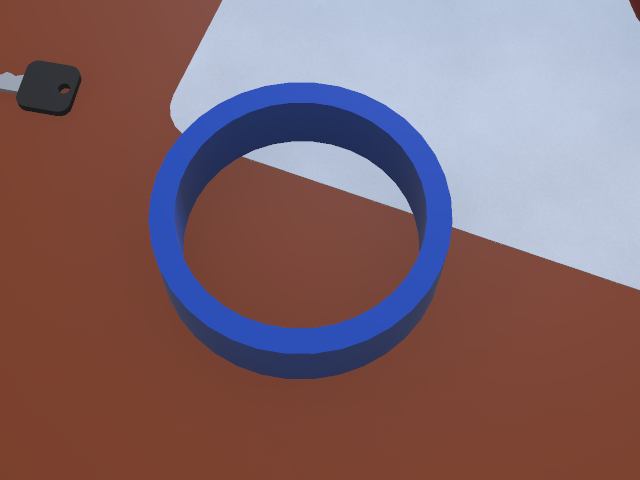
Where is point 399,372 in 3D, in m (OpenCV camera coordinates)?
(0.024, 0.040, 0.311)

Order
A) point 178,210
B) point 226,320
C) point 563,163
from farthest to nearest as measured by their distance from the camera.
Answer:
point 563,163
point 178,210
point 226,320

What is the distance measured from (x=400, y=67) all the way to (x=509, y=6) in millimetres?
48

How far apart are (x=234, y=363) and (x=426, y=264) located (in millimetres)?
66

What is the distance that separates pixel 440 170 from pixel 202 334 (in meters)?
0.088

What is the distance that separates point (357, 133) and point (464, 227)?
0.152 feet

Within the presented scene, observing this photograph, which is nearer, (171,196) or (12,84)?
(171,196)

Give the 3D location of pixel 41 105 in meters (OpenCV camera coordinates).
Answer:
(-0.095, -0.046, 0.347)

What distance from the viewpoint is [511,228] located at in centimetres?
33.2

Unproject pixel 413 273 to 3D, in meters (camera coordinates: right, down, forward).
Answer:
(0.027, 0.010, 0.298)

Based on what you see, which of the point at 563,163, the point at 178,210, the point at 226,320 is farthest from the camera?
the point at 563,163

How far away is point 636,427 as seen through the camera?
0.999 feet

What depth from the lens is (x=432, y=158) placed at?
315 mm

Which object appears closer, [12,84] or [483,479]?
[483,479]

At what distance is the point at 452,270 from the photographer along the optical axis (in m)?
0.326

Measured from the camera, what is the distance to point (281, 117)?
330 mm

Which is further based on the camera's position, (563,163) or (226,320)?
(563,163)

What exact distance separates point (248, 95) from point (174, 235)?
0.175 feet

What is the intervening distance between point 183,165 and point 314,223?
4.8cm

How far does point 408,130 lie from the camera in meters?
0.319

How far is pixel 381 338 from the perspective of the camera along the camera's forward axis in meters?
0.296

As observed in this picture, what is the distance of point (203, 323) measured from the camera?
0.958 feet

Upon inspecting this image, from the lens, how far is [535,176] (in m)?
0.340
